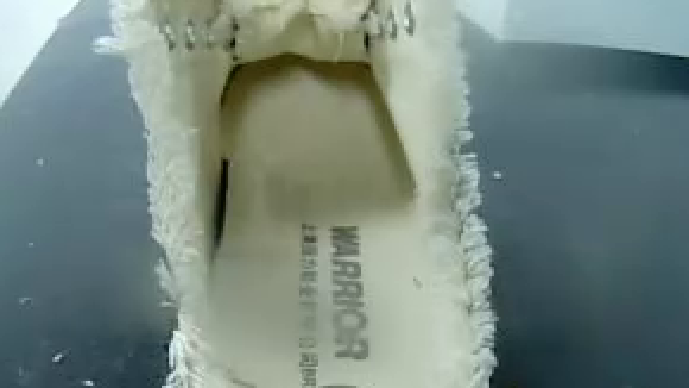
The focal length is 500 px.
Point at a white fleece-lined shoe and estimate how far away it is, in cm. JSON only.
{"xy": [298, 65], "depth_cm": 15.5}
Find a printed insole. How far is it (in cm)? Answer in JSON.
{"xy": [319, 272], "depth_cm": 13.9}
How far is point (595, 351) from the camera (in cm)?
14.9
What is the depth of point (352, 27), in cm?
14.1
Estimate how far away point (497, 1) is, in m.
0.347
